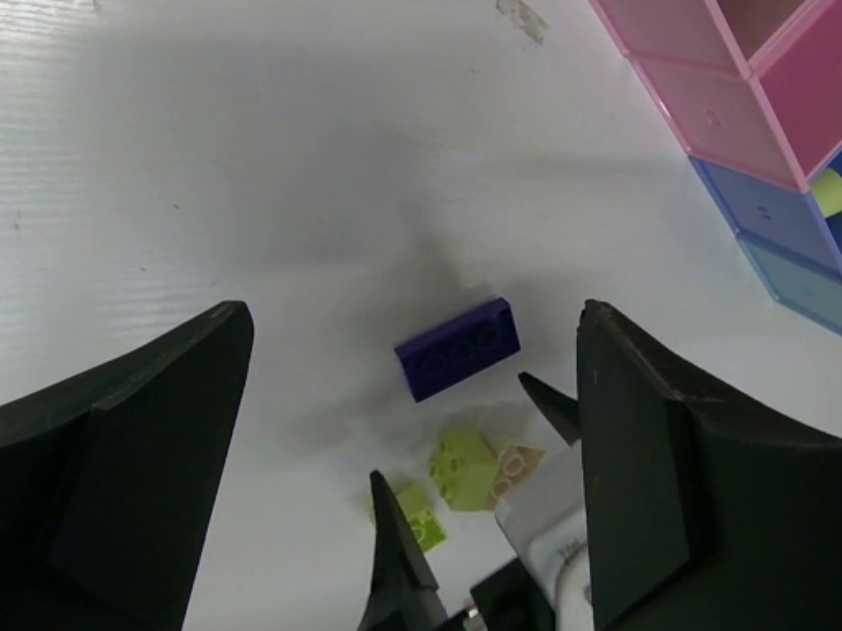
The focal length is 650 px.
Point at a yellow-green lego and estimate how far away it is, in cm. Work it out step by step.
Location: (462, 468)
Edges: (448, 503), (478, 434)
Apparent span = √((478 − 448)² + (503 − 434)²) = 75 px
Real span ≈ 4.0 cm
Depth = focal length × real span / apparent span = 650 × 4.0 / 75 = 34.7 cm
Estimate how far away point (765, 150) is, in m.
0.289
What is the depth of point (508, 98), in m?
0.303
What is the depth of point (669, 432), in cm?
7.7
